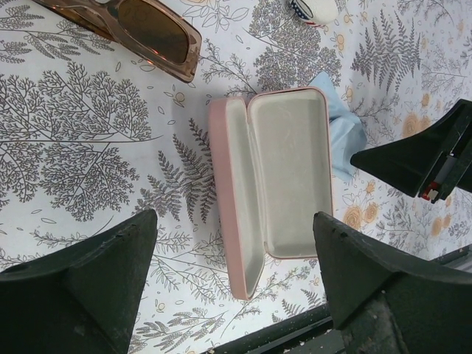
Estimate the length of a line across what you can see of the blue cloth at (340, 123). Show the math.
Physical span: about 12.2 cm
Edges: (328, 75), (353, 171)
Apparent span = sqrt((353 - 328)^2 + (171 - 75)^2) = 99 px
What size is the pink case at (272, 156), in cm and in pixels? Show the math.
Physical span: about 15.8 cm
Edges: (264, 93), (286, 258)
Apparent span = sqrt((286 - 264)^2 + (258 - 93)^2) = 166 px
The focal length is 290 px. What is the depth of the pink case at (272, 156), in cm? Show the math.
Depth = focal length * physical span / apparent span = 290 * 15.8 / 166 = 27.6 cm
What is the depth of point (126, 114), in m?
0.21
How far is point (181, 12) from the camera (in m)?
0.22
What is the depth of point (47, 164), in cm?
18.9
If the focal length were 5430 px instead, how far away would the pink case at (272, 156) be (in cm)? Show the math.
Depth = focal length * physical span / apparent span = 5430 * 15.8 / 166 = 516.8 cm
